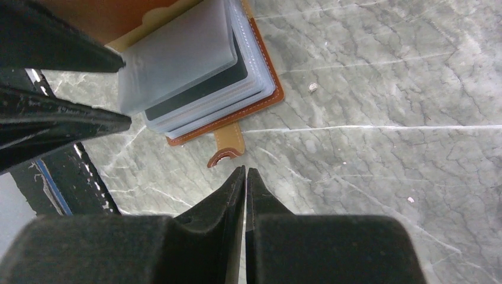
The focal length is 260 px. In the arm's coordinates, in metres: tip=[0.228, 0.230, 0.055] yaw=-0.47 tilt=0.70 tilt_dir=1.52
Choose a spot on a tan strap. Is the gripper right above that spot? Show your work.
Tan strap: at (231, 146)
Going straight down, the gripper lands at: (268, 151)
Gap right in the picture ≈ -0.027 m
Gap up in the picture ≈ 0.004 m
Picture right, in the arm's axes = (cos(yaw), sin(yaw)) = (cos(-0.47), sin(-0.47)) = (0.892, -0.453)
Picture up, in the arm's axes = (-sin(yaw), cos(yaw)) = (0.453, 0.892)
Move = gap right * picture right + gap up * picture up = -0.027 * (0.892, -0.453) + 0.004 * (0.453, 0.892) = (-0.022, 0.016) m
New position = tip + move = (0.228, 0.230) + (-0.022, 0.016) = (0.206, 0.246) m
Distance to move = sqrt((-0.022)^2 + 0.016^2) = 0.027 m
Lined up (within 0.02 m)? 0.027 >= 0.02, so no
